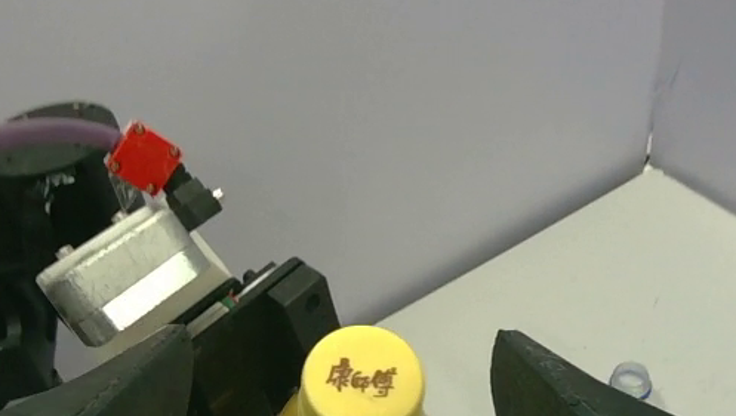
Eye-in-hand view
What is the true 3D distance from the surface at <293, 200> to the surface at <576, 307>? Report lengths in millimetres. Roughly 398 mm
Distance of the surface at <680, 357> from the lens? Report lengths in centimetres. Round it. Roughly 75 cm
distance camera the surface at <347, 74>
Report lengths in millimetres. Roughly 669 mm
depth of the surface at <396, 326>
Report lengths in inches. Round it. Roughly 34 in
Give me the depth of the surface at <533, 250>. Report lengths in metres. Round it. Roughly 0.92 m
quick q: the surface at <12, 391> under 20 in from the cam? Yep
